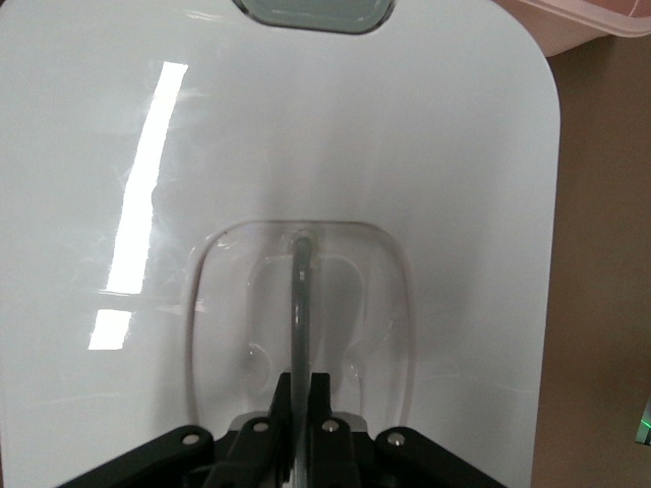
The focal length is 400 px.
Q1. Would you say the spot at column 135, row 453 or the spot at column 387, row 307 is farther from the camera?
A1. I'd go with the spot at column 387, row 307.

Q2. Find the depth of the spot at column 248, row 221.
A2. The spot at column 248, row 221 sits about 17.7cm away.

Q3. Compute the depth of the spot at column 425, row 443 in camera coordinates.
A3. About 10.8cm.

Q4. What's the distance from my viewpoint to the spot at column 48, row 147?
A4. Estimated at 14.5cm.

